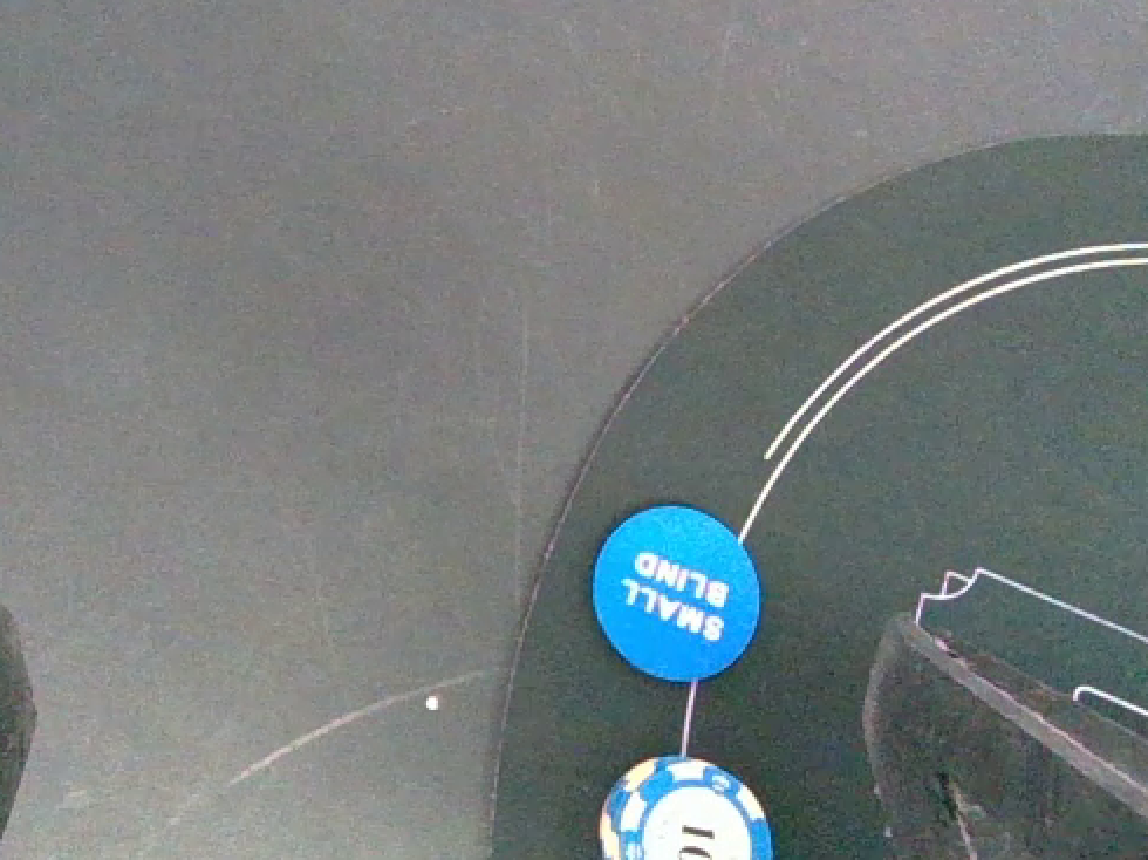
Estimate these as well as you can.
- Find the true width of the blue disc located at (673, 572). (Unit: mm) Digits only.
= 48
